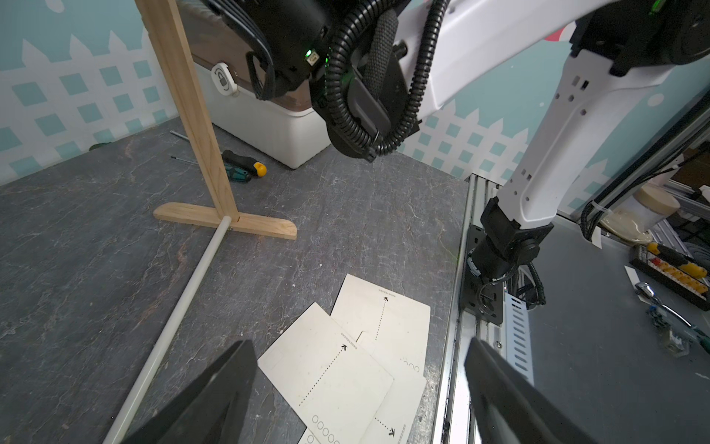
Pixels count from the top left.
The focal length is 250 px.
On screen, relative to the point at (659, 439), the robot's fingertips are higher.
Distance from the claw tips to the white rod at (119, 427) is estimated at 12 inches.
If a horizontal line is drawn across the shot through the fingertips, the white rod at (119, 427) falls below it.
